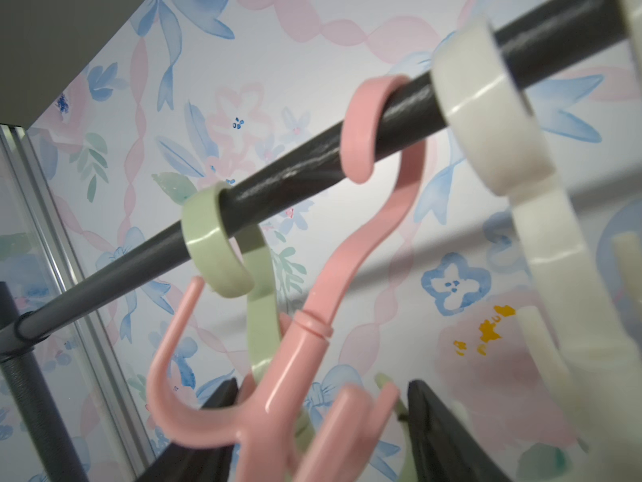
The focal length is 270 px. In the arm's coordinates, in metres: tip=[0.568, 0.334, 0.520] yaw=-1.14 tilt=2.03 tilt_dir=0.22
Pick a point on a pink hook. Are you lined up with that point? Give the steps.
Pink hook: pixel (306, 347)
Spot straight below the gripper: (329, 395)
Gap right in the picture: about 0.003 m
Gap up in the picture: about -0.020 m (measured parallel to the ground, though from here the point appears above the landing spot)
Picture right, in the arm's axes = (cos(yaw), sin(yaw)) = (cos(-1.14), sin(-1.14)) = (0.418, -0.909)
Picture up, in the arm's axes = (-sin(yaw), cos(yaw)) = (0.909, 0.418)
Move = gap right * picture right + gap up * picture up = 0.003 * (0.418, -0.909) + (-0.020) * (0.909, 0.418) = (-0.017, -0.011) m
New position = tip + move = (0.568, 0.334) + (-0.017, -0.011) = (0.551, 0.323) m
Length of the move = sqrt((-0.017)^2 + (-0.011)^2) = 0.02025 m
Lined up (within 0.02 m)? 0.02025 >= 0.02, so no
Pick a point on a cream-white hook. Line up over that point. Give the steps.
Cream-white hook: pixel (497, 137)
Spot straight below the gripper: (329, 395)
Gap right in the picture: about 0.065 m
Gap up in the picture: about -0.033 m (measured parallel to the ground, though from here the point appears above the landing spot)
Picture right, in the arm's axes = (cos(yaw), sin(yaw)) = (cos(-1.14), sin(-1.14)) = (0.418, -0.909)
Picture up, in the arm's axes = (-sin(yaw), cos(yaw)) = (0.909, 0.418)
Move = gap right * picture right + gap up * picture up = 0.065 * (0.418, -0.909) + (-0.033) * (0.909, 0.418) = (-0.003, -0.073) m
New position = tip + move = (0.568, 0.334) + (-0.003, -0.073) = (0.565, 0.261) m
Length of the move = sqrt((-0.003)^2 + (-0.073)^2) = 0.073 m
Lined up before the move (within 0.02 m)? 0.073 >= 0.02, so no
